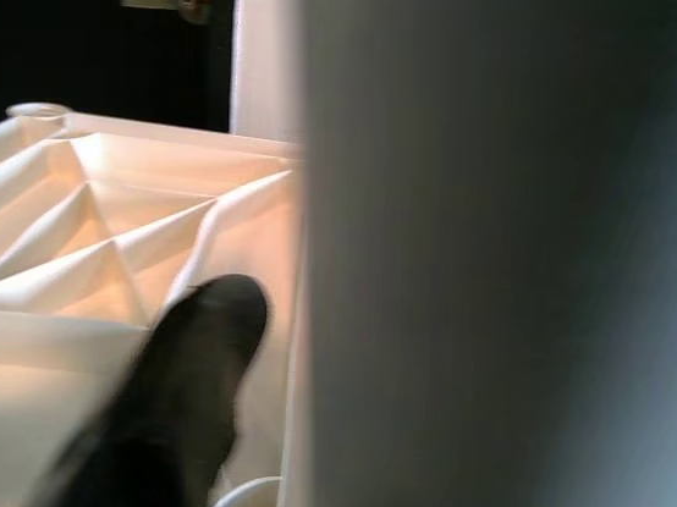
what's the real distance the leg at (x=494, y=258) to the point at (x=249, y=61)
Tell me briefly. Roughly 63.1 cm in a straight line.
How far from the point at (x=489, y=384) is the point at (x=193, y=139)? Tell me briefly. About 47.8 cm apart.
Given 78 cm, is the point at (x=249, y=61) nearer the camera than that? Yep.
